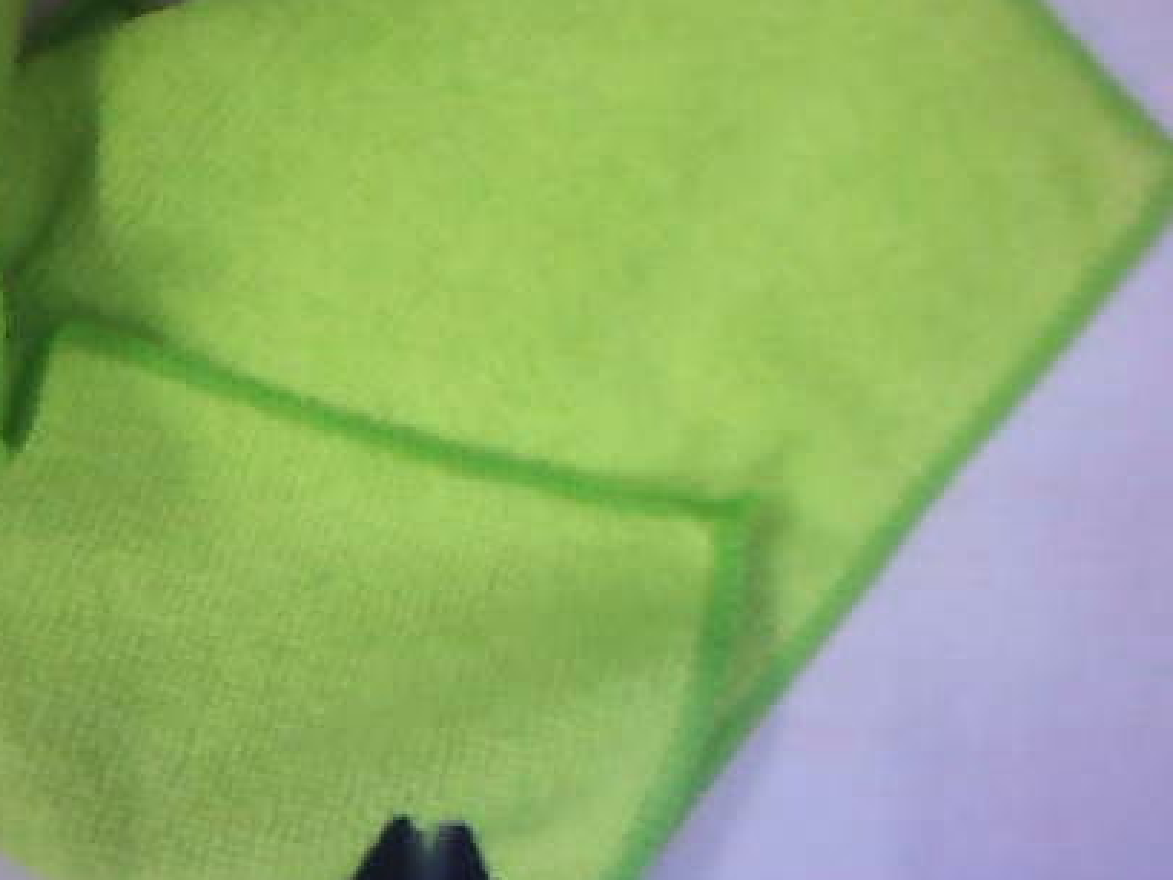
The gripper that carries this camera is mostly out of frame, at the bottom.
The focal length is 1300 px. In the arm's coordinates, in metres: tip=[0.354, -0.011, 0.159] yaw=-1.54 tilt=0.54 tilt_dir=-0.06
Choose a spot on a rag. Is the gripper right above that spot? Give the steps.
Rag: pixel (385, 462)
Spot straight below the gripper: (456, 580)
Offset right in the image ≈ -0.012 m
Offset up in the image ≈ 0.018 m
Image right, in the arm's axes = (cos(yaw), sin(yaw)) = (cos(-1.54), sin(-1.54)) = (0.031, -1.000)
Image up, in the arm's axes = (-sin(yaw), cos(yaw)) = (1.000, 0.031)
Move = offset right × image right + offset up × image up = -0.012 × (0.031, -1.000) + 0.018 × (1.000, 0.031) = (0.018, 0.013) m
Target = tip + move = (0.354, -0.011) + (0.018, 0.013) = (0.372, 0.002) m
Distance to move = √(0.018² + 0.013²) = 0.022 m
Lined up (within 0.02 m)? 0.022 ≥ 0.02, so no
